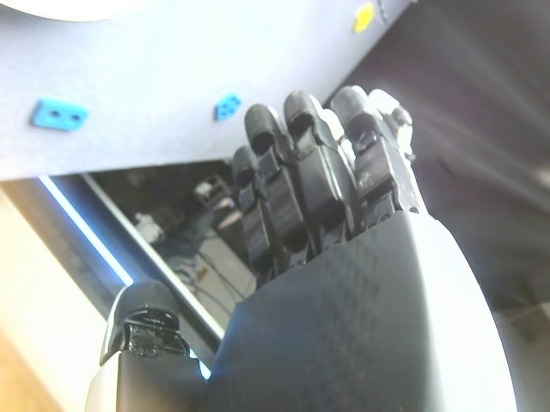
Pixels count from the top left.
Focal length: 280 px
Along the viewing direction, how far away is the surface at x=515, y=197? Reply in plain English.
The camera is 798 mm from the surface at x=515, y=197.
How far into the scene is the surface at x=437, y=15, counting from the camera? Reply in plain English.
The surface at x=437, y=15 sits about 667 mm away.
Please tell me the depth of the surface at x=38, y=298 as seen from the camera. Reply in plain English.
About 430 mm from the camera.
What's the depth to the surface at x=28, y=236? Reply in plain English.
That's 468 mm.
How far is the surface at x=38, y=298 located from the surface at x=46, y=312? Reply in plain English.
It comes to 27 mm.
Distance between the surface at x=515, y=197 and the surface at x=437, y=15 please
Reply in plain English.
Around 531 mm.
